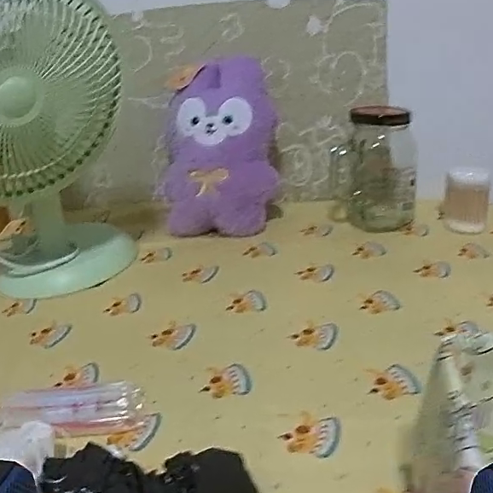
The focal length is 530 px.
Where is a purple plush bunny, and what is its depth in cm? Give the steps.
Location: (220, 182)
Opposite edges: (170, 146), (269, 146)
Apparent size = 269 − 170 = 99 px
True size ≈ 11.9 cm
Depth = focal length × true size ÷ apparent size = 530 × 11.9 ÷ 99 = 63.7 cm
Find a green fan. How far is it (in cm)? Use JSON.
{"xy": [7, 82], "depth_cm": 37.2}
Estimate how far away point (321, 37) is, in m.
0.60
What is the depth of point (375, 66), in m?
0.62
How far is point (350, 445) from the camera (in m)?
0.31
